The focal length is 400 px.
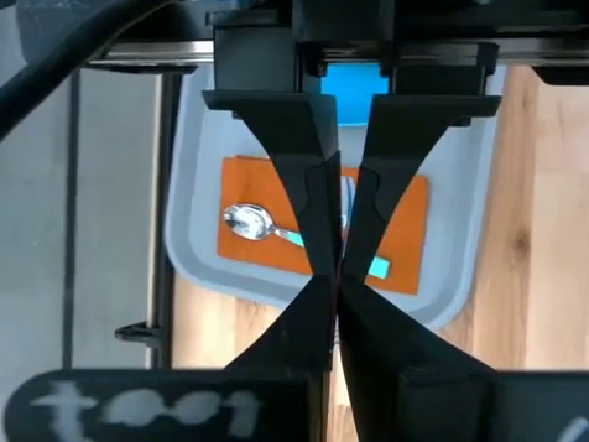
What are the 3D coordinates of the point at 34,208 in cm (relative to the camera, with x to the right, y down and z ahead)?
(-135.7, -6.4, 209.3)

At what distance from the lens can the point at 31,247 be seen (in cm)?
208.7

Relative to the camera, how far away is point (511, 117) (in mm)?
358

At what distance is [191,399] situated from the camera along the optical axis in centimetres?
3.5

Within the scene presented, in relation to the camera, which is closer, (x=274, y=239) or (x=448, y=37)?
(x=448, y=37)

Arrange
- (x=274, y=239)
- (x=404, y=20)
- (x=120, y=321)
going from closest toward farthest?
(x=404, y=20), (x=274, y=239), (x=120, y=321)

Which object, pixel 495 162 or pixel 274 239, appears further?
pixel 274 239

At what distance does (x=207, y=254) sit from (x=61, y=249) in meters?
1.803

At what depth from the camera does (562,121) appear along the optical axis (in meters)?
0.340

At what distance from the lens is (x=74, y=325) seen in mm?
1904

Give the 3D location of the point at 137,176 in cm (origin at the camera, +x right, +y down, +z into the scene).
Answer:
(-67.9, -19.3, 175.0)

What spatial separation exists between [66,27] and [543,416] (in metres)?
0.126

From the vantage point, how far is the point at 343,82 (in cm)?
40.7

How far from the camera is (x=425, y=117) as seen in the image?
0.099 metres

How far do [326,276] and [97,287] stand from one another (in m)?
1.985

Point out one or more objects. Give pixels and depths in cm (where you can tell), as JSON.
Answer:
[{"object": "spoon", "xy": [249, 221], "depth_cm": 46.1}, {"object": "orange napkin", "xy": [399, 209]}]

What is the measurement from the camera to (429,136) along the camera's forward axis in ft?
0.339

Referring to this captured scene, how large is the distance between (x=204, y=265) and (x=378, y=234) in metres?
0.401
